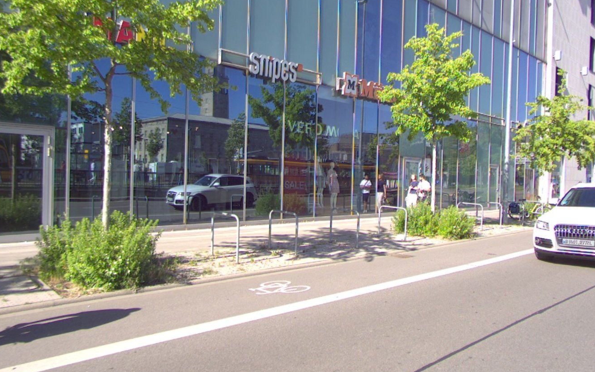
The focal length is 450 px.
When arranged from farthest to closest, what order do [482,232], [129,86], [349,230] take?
[482,232] > [349,230] > [129,86]

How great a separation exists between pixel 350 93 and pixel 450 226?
6.16 m

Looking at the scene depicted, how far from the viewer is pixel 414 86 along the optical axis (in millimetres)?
12899

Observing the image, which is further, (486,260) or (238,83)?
(486,260)

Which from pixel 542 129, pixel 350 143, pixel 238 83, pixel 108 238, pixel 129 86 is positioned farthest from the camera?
pixel 542 129

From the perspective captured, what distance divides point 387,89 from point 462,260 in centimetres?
680

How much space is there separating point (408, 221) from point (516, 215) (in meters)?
8.38

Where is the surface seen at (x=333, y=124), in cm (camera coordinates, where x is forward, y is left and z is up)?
(1749, -138, 230)

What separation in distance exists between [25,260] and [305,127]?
13.0m

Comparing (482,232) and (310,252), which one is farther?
(482,232)

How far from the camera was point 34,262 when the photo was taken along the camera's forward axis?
7096 mm

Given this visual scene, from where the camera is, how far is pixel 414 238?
1225 centimetres

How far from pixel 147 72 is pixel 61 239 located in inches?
115

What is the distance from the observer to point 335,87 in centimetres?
1604

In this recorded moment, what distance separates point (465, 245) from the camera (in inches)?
457

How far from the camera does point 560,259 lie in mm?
9586

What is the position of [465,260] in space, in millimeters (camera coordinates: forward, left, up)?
(9177, -3347, -1433)

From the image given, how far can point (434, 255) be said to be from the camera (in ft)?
32.4

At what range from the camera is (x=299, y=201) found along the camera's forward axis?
60.7 feet

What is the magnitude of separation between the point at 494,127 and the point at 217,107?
17866 millimetres

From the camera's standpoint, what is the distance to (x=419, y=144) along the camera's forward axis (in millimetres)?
19681

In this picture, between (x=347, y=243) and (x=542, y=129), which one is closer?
(x=347, y=243)

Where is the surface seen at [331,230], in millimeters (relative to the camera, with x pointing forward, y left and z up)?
(12836, -959, -1210)
